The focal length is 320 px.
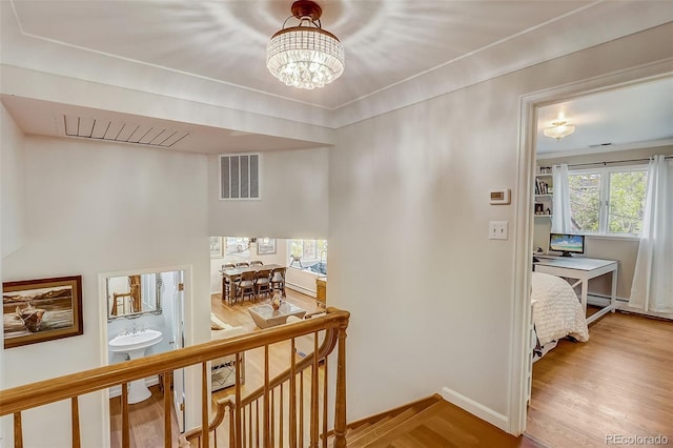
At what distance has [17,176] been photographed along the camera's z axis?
248 cm

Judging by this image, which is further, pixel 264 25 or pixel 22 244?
pixel 22 244

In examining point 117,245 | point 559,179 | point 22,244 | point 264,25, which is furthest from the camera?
point 559,179

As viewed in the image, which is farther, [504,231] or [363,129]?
[363,129]

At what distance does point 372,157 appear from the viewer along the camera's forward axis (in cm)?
285

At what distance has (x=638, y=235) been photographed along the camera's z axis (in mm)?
4648

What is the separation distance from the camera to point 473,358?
2127 mm

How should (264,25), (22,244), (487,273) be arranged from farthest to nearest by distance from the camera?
(22,244), (487,273), (264,25)

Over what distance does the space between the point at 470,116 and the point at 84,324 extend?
3787mm

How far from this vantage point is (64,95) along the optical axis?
1.99 metres

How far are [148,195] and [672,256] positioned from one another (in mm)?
6520

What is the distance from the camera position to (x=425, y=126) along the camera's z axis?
7.88 ft

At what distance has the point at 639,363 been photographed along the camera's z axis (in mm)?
3098

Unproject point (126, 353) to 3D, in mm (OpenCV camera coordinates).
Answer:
(-3094, 1916, 4762)

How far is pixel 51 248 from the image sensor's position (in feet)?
9.58

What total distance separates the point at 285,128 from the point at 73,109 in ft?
4.97

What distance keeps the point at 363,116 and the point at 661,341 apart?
13.7 feet

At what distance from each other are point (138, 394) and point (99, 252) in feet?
8.53

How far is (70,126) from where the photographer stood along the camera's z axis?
8.39 ft

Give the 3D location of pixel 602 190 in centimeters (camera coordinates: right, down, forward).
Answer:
(413, -52, 503)

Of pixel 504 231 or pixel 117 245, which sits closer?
pixel 504 231

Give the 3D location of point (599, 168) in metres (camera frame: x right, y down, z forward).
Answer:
(4.04, -0.85, 4.95)

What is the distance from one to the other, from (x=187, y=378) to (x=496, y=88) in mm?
4217
